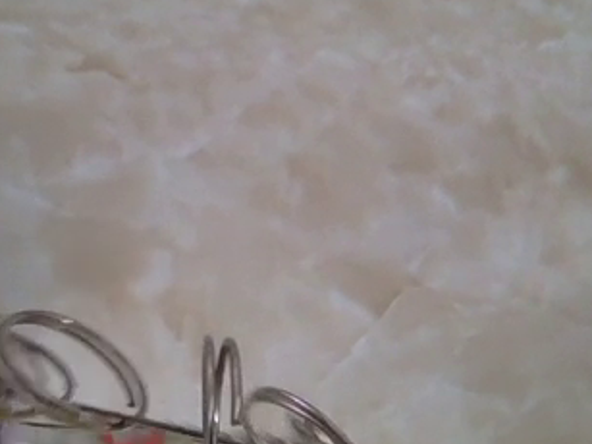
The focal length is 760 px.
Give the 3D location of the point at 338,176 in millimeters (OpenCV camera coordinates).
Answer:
(20, -22, 378)

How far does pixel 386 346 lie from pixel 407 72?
159 mm

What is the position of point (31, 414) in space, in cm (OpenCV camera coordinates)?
(-10.0, 7.3, 27.7)

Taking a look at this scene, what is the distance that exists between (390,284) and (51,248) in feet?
0.515

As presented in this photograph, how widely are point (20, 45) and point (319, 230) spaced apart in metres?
0.164

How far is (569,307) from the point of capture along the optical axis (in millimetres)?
399

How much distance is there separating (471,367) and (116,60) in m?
0.220

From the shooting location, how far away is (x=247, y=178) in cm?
35.7

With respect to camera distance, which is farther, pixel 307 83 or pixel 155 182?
pixel 307 83

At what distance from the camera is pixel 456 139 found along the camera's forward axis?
0.417 metres

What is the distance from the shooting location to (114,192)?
1.075 feet

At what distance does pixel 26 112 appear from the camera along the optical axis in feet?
1.072

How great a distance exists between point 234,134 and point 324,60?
0.074 metres

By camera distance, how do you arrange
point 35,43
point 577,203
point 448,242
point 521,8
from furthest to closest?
point 521,8
point 577,203
point 448,242
point 35,43

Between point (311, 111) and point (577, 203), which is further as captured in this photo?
point (577, 203)

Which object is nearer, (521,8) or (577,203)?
(577,203)

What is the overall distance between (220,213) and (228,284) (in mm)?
34

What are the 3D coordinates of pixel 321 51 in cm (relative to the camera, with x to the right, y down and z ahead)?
(1.2, -9.1, 40.8)

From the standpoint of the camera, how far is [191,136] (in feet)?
1.165

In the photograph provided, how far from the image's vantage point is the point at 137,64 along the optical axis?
0.360 metres

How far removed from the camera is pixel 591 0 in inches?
20.25

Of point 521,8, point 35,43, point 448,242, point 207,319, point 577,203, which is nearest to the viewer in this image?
point 207,319

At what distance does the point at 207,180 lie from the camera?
34.8 centimetres
